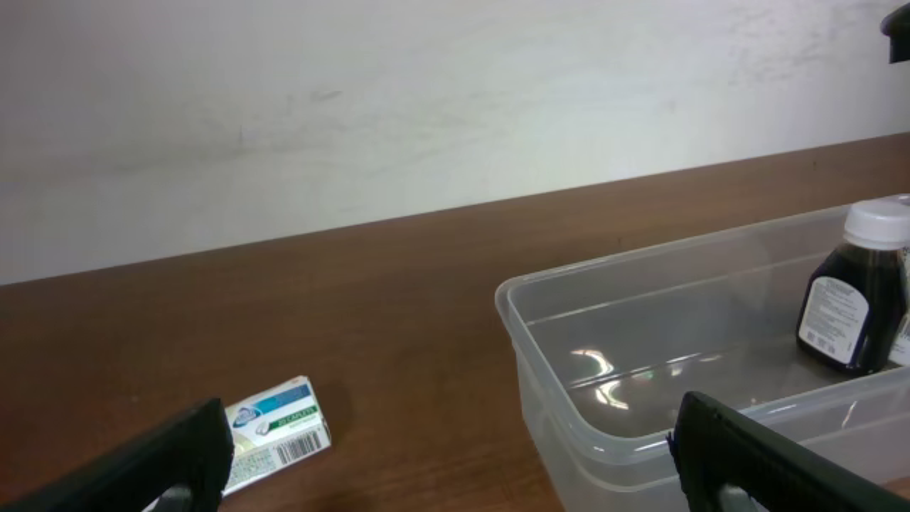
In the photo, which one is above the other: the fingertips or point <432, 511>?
The fingertips.

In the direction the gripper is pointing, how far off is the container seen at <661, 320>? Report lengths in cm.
19.5cm.

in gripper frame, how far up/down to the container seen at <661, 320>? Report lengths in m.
0.106m down.

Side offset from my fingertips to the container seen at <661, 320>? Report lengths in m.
0.141m right.

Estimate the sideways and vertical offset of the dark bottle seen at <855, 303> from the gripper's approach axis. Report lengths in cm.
25.0cm right, 8.0cm down.

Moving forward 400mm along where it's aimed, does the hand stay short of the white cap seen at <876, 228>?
No.

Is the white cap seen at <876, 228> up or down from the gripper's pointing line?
Down.

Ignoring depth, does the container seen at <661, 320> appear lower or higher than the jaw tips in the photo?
Higher.

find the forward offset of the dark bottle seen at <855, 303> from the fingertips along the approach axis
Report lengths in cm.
17.5cm.

